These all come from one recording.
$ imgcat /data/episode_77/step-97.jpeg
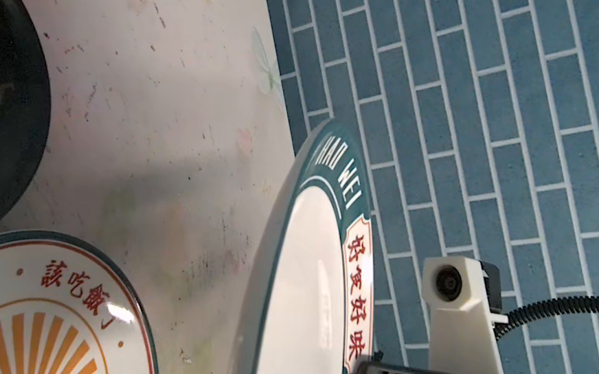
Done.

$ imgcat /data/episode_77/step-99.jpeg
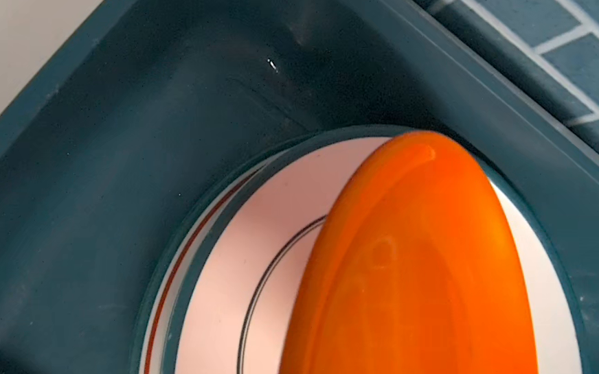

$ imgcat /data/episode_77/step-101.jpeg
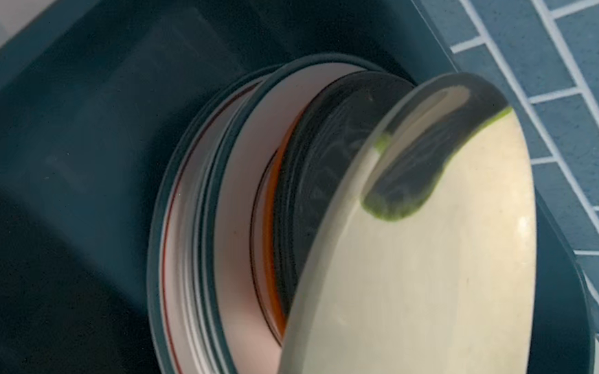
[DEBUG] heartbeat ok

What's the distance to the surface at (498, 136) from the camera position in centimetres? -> About 16.9 cm
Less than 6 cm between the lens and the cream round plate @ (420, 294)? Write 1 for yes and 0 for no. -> 0
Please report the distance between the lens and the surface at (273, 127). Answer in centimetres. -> About 19.4 cm
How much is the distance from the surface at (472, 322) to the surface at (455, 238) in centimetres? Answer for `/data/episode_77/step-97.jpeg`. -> About 40.4 cm
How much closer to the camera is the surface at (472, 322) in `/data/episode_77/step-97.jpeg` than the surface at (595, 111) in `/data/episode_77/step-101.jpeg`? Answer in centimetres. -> 5.7 cm
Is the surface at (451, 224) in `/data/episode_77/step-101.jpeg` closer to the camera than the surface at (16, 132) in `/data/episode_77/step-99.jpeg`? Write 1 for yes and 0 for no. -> 0
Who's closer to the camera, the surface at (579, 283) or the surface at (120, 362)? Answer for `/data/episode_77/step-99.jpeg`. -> The surface at (120, 362)
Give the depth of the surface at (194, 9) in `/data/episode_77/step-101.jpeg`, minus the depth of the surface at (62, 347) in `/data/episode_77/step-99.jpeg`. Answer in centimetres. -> 3.9 cm
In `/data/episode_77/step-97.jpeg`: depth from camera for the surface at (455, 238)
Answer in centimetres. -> About 67.8 cm
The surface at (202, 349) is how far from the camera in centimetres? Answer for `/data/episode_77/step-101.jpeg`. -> About 18.0 cm
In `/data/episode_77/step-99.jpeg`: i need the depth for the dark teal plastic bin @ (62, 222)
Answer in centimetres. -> About 19.0 cm
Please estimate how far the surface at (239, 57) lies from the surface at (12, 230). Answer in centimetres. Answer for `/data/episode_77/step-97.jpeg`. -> About 34.4 cm
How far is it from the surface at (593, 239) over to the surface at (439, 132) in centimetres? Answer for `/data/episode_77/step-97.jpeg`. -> About 22.6 cm
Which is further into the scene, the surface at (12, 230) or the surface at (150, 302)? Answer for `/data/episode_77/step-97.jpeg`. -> The surface at (150, 302)
